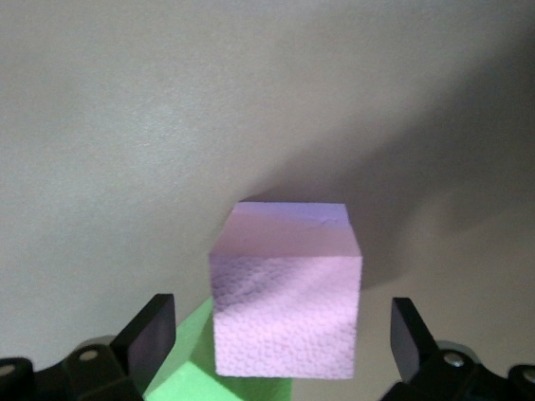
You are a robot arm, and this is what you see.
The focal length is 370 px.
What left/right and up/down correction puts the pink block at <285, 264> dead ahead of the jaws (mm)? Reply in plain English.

Shift it 3 mm right and 31 mm up.

